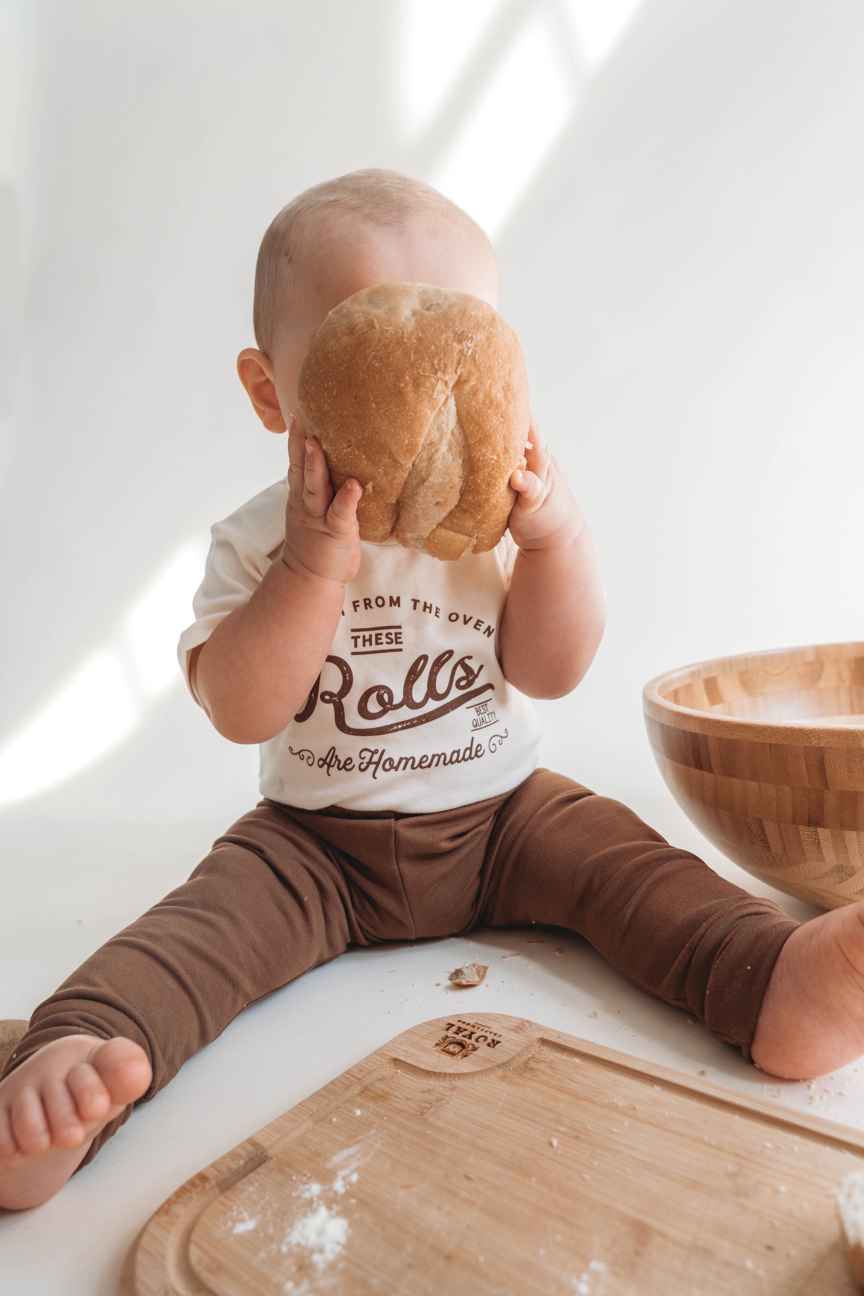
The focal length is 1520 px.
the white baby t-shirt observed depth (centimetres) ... 81.5
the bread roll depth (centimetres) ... 65.9
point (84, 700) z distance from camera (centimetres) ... 114.2
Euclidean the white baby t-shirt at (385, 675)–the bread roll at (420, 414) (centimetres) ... 19.5
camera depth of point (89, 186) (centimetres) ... 114.9
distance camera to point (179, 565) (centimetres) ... 116.4
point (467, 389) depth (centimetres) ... 66.6
